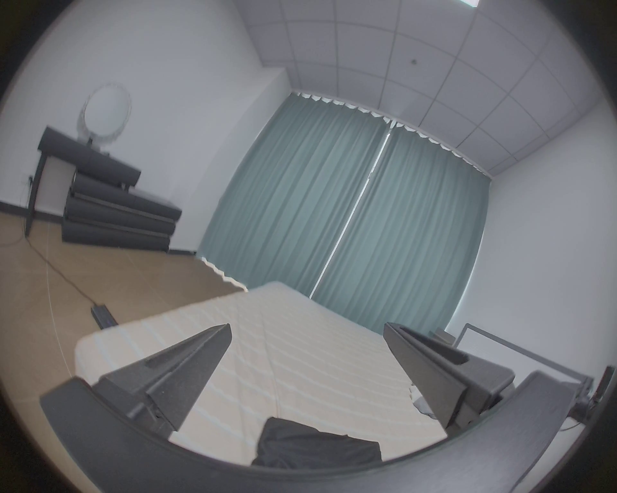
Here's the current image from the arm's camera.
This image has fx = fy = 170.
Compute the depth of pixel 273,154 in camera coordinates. The camera is 200 cm from pixel 273,154.
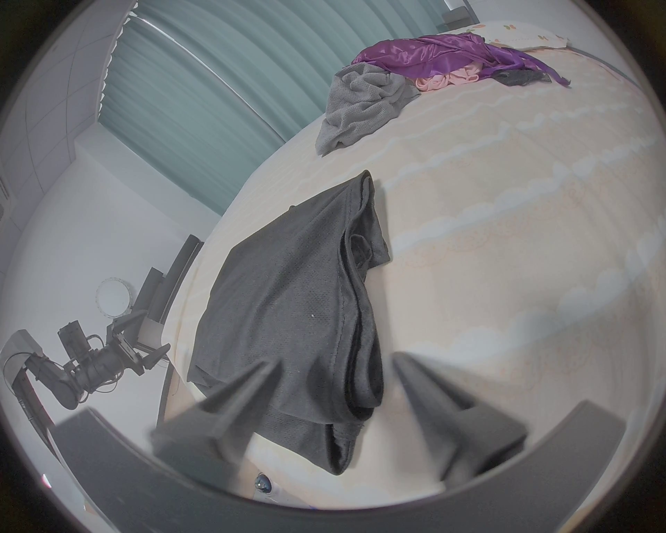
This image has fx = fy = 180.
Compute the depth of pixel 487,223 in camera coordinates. The camera is 9 cm from pixel 487,223.
